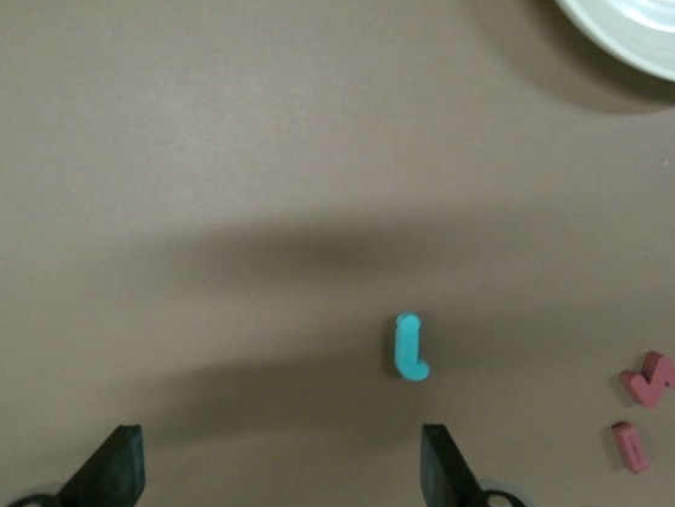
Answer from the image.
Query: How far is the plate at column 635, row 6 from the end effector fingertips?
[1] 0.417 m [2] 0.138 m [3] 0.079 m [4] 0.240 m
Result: 4
